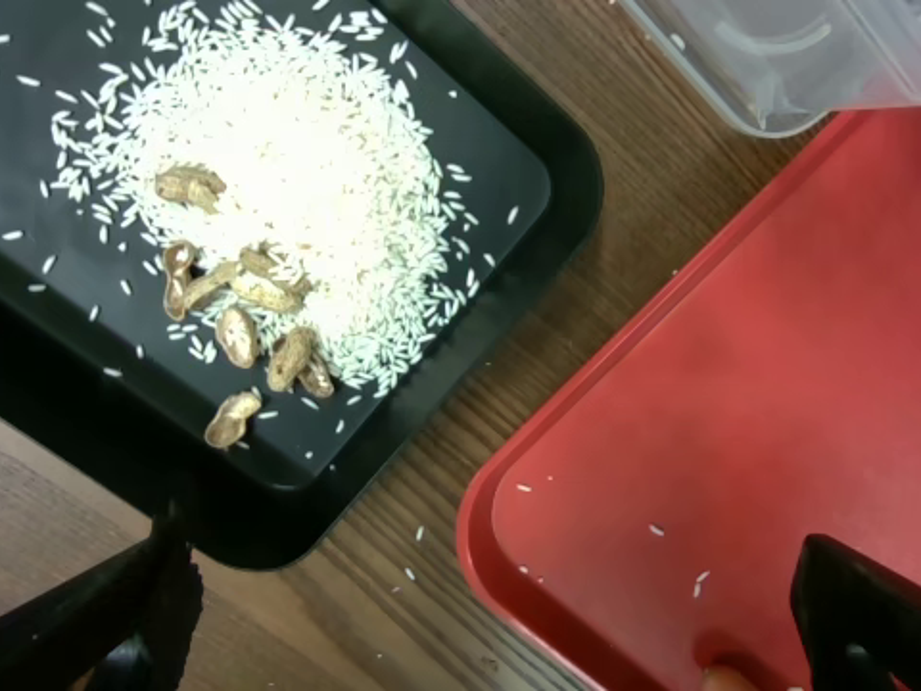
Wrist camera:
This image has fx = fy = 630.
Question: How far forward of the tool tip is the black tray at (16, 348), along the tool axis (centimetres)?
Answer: 12.6

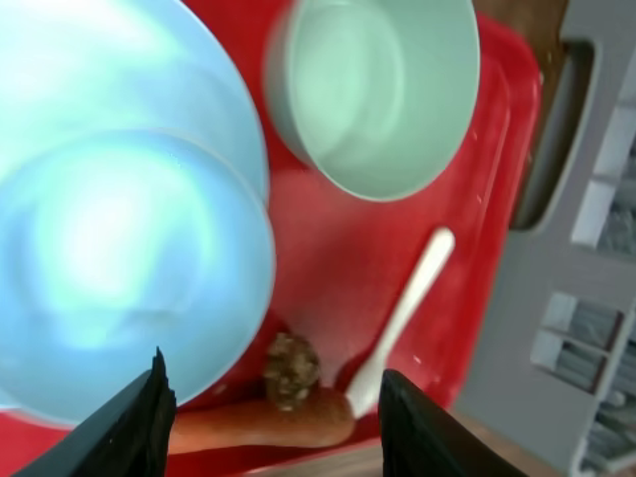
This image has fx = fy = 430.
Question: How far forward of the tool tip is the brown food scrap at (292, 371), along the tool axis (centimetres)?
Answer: 12.2

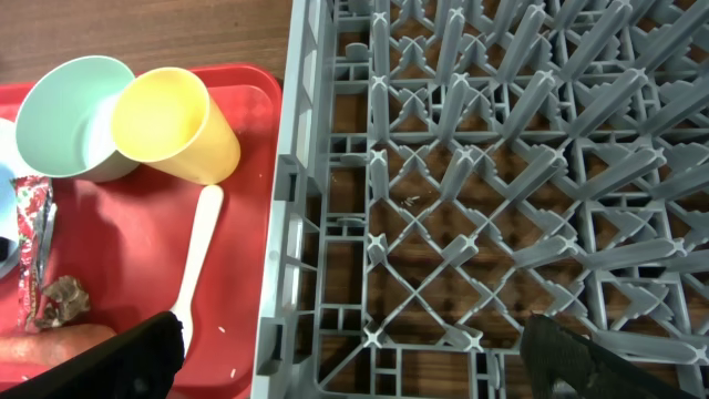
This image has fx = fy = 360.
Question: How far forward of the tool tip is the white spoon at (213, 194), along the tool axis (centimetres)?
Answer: 21.8

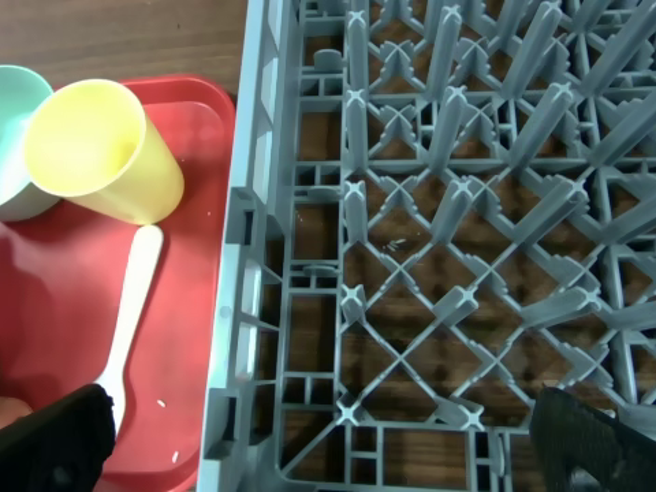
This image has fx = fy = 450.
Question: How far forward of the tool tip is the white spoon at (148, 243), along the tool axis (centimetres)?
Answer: 21.5

